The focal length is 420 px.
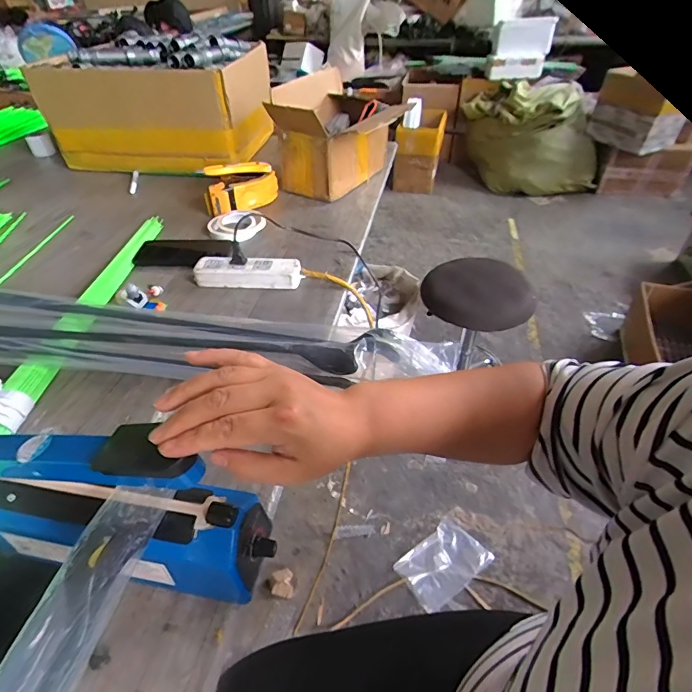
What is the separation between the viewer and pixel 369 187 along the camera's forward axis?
0.947 metres

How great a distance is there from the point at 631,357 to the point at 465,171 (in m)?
1.021

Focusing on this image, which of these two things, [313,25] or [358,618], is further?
[313,25]

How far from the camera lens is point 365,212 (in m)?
0.856

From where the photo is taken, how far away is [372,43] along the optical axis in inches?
80.08

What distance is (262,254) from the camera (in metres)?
0.803

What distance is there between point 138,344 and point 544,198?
175.2cm

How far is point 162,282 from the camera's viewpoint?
707mm

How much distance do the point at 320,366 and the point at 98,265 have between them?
47.9 cm

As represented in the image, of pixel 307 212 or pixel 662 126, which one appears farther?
pixel 662 126

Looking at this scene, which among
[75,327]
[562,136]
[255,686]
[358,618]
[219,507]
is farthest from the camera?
[562,136]

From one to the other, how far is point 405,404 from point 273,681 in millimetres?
370

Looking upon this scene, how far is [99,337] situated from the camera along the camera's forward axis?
563 millimetres

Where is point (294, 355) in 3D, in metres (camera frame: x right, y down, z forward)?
(-0.065, 0.012, 0.537)

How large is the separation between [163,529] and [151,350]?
0.894 ft

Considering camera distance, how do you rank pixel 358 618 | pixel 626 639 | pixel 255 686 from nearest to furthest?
1. pixel 626 639
2. pixel 255 686
3. pixel 358 618

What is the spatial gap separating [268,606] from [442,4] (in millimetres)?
2301

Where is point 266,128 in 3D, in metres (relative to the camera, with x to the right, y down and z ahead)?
(-0.202, -0.552, 1.076)

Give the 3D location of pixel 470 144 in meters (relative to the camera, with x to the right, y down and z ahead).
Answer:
(0.515, -0.830, 1.748)

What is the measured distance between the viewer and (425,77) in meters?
1.852

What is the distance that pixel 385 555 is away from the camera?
1.095 meters

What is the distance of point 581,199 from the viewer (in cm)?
176.5

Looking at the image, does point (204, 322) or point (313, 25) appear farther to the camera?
point (313, 25)
